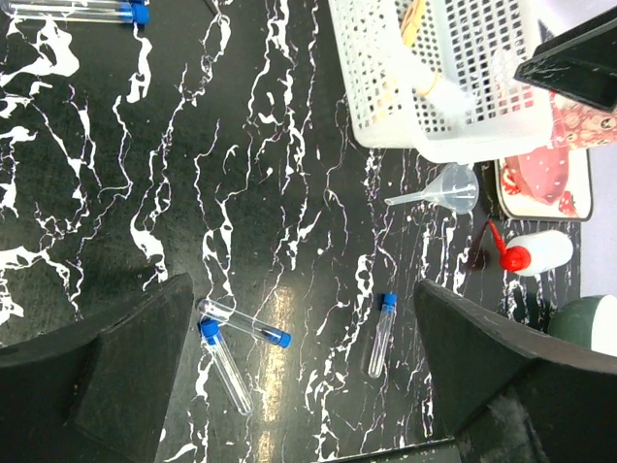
[request] I want to know how far the funnel is from the camera.
[reply] approximately 435 millimeters
